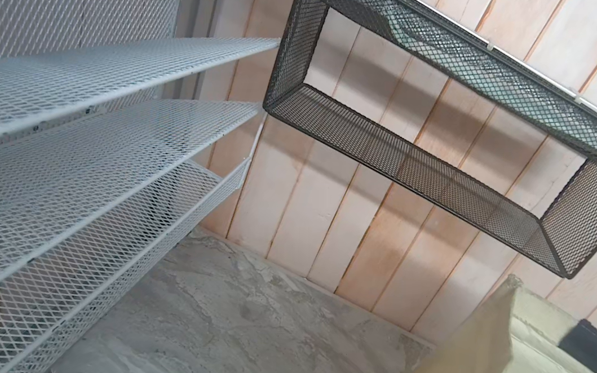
Query: What distance is point (x=481, y=372) from the camera at? Tell me briefly.
Result: Close to 23.5 centimeters.
Query: Give me the range from the camera to point (x=178, y=268). Tell me briefly.
Result: Depth: 52.6 centimeters.
Query: How far would I have to move to get from point (x=265, y=199) to point (x=224, y=266) in a straight line? Tell me briefly.
Result: Close to 10.2 centimeters.
Query: Of the two, point (x=277, y=5) and point (x=265, y=199), which one is farther back? Answer in a sentence.
Result: My answer is point (x=265, y=199).
